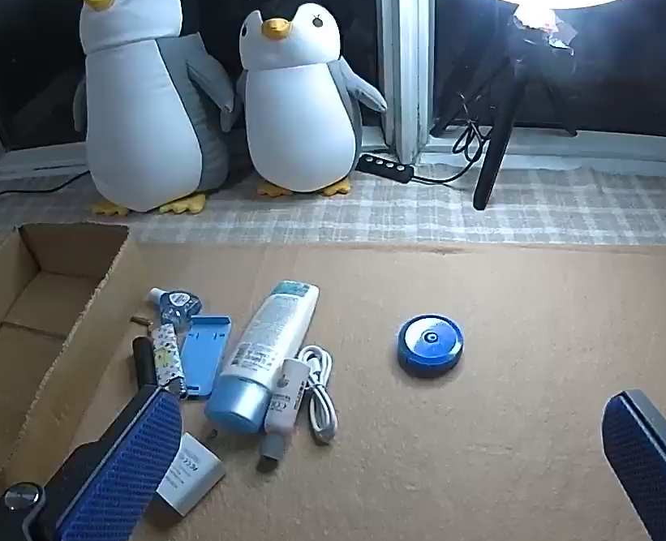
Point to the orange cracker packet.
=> No orange cracker packet visible.
Locate the blue case and estimate the distance from the camera (m).
=> (431, 345), 0.370 metres
What depth would a depth sensor at the camera report for the spot at pixel (631, 523) (m)?
=> Approximately 0.254 metres.
Give me the depth of the spot at pixel (469, 238). [m]
=> Approximately 0.478 metres.
Locate a tube and estimate the distance from the camera (m).
=> (266, 351), 0.364 metres
